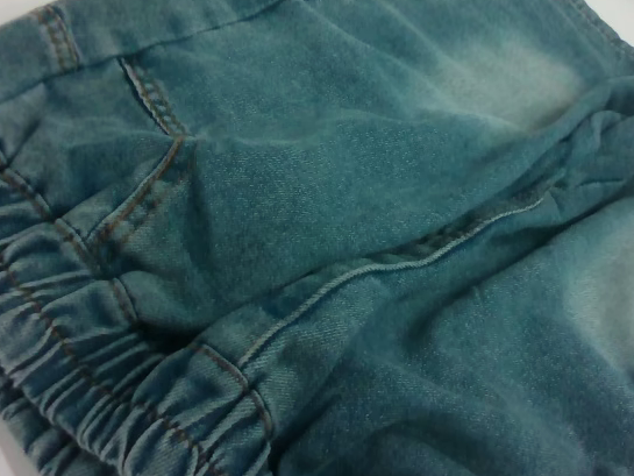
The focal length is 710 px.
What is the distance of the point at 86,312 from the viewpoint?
0.666 feet

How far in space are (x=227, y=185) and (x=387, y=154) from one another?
8.2 centimetres

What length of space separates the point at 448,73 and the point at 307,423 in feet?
0.776

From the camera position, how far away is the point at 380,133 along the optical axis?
30.1 cm

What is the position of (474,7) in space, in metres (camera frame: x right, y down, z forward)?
(0.098, -0.145, 0.455)

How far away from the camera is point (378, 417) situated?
0.232 m

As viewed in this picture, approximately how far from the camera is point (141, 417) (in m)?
0.195

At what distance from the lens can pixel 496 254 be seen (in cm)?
30.5

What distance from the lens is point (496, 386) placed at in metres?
0.265

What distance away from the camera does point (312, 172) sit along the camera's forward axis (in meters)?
0.265

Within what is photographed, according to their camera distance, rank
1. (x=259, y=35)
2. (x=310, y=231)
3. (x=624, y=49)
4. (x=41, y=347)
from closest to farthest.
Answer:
(x=41, y=347)
(x=310, y=231)
(x=259, y=35)
(x=624, y=49)

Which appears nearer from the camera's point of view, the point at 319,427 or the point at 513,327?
the point at 319,427

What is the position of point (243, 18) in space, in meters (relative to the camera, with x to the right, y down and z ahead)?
(-0.032, -0.096, 0.312)

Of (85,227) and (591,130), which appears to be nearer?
(85,227)

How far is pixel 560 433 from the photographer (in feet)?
0.877

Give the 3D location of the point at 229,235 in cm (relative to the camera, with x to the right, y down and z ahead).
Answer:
(-2.9, -0.1, 23.3)

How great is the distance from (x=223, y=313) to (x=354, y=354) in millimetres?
48

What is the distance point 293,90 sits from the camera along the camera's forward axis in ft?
1.002

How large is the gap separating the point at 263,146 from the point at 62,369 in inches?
4.29

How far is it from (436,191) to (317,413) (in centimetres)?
11.5

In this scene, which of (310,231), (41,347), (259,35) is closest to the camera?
(41,347)

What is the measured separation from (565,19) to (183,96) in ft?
1.116

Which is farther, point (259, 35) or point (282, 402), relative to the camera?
point (259, 35)
